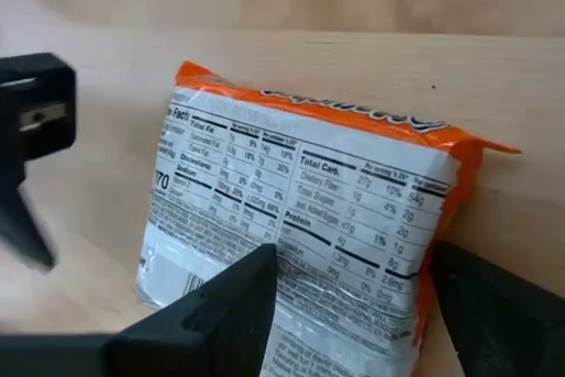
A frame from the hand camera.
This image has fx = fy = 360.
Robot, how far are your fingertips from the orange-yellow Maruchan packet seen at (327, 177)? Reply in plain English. The gap is 0.027 m.
